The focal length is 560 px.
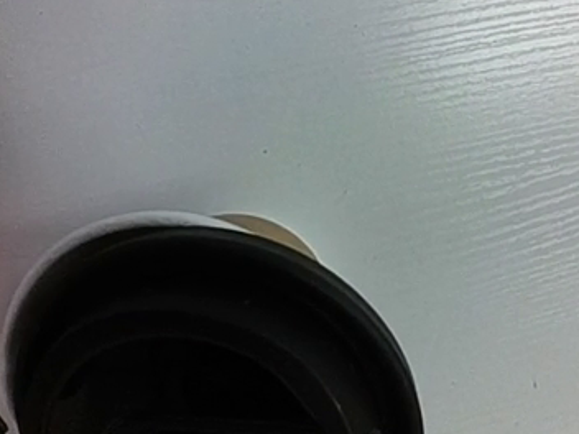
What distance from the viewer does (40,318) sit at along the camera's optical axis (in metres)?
0.10

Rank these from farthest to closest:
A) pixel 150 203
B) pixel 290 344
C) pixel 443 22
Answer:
1. pixel 150 203
2. pixel 443 22
3. pixel 290 344

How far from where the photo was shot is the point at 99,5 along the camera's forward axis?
0.20 m

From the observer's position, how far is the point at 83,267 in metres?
0.10

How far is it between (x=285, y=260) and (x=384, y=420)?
3.5cm

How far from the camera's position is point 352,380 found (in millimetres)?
97

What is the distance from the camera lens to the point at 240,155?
198 mm

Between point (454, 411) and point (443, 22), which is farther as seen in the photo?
point (454, 411)

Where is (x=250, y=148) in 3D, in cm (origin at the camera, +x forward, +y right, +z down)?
(19.7, -1.4, -2.4)

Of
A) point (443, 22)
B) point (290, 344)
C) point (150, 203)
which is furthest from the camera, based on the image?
point (150, 203)

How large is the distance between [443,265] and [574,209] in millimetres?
54

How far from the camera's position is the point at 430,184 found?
19.3 cm

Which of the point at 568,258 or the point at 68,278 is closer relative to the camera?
the point at 68,278

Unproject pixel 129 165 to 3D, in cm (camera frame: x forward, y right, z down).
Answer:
(20.3, -6.0, -1.9)

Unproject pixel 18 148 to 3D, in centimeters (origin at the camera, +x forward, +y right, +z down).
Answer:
(20.8, -11.0, -2.6)

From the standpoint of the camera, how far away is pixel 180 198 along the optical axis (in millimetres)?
203

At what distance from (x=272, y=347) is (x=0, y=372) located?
0.19 m

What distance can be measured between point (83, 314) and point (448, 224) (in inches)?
5.32

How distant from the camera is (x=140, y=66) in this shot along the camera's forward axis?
0.647 ft

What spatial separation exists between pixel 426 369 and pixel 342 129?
95 millimetres

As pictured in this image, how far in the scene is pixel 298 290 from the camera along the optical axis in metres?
0.10

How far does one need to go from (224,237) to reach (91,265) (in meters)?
0.03

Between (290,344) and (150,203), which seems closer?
(290,344)
